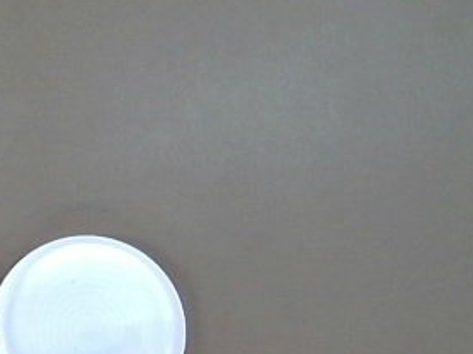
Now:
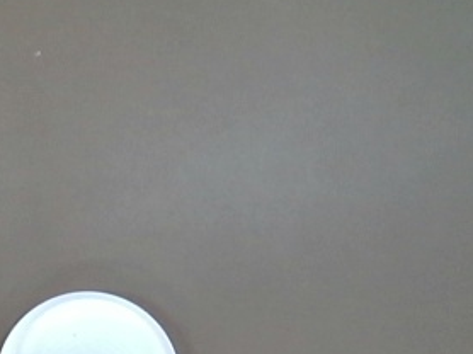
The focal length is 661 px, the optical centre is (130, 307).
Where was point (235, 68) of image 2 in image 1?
out of view
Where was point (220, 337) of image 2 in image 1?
[229, 286]
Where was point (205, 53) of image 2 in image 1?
out of view
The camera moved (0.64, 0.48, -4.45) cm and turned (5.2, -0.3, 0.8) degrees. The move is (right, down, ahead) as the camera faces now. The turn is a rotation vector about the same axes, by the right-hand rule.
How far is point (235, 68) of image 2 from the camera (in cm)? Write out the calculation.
In image 1: out of view, so can't triangulate
Depth by eye ≈ 64.6 cm
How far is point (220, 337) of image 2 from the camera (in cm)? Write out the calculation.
In image 1: (229, 286)
Lens distortion: small
Corrected for the turn = (229, 286) rotated by (-5.2, 0.3, -0.8) degrees = (233, 345)
Parallax in x = 233 - 220 = 13 px
Pixels from centre = 233 - 130 = 103 px
Depth = (focal length · move right - pixels from centre · move ahead) / parallax = (661 · 0.64 - 103 · (-4.45)) / 13 = (423.04 - (-458.35)) / 13 = 881.39 / 13 = 67.8 cm
